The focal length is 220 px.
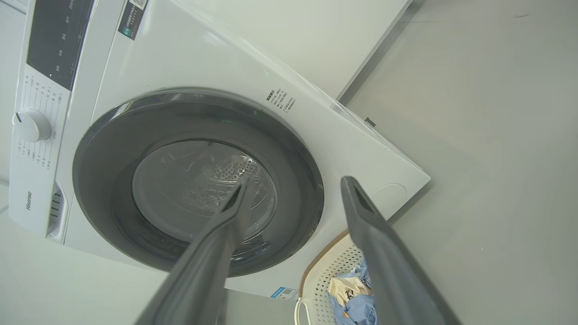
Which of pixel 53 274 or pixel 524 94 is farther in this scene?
pixel 53 274

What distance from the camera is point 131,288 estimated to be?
98.4cm

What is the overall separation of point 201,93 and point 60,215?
1.310ft

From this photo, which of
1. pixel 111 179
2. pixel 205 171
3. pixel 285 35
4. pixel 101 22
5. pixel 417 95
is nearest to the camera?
pixel 101 22

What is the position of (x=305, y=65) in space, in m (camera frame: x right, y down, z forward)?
(0.071, -0.468, 0.909)

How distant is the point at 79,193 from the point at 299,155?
1.258 ft

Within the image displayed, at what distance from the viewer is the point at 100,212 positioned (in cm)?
40.6

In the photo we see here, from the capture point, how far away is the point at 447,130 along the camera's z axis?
1.752 ft

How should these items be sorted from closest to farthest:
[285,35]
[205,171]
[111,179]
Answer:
[111,179] → [205,171] → [285,35]

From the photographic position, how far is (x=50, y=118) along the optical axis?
1.093 ft

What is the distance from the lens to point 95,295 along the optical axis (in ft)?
3.12

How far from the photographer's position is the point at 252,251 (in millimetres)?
512

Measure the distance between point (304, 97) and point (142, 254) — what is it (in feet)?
1.56

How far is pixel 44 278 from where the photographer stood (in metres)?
0.86

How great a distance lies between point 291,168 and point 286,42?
27.36 inches

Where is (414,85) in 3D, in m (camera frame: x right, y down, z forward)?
(0.397, -0.294, 0.690)

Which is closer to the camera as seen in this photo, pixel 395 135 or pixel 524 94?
pixel 524 94

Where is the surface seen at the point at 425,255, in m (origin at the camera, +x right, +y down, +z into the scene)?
(0.292, 0.163, 0.466)

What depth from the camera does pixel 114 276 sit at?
0.97 m

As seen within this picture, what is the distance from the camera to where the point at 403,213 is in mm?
549

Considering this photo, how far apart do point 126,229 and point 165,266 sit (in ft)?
0.39

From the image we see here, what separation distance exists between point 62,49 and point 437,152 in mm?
724

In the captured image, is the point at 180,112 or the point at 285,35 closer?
the point at 180,112
